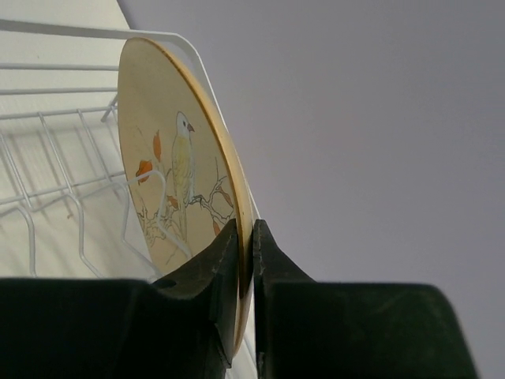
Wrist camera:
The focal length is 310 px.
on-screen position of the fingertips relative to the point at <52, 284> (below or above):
above
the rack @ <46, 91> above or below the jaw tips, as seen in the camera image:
above
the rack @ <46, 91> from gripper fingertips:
238 millimeters
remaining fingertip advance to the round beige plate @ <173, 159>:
55 millimeters
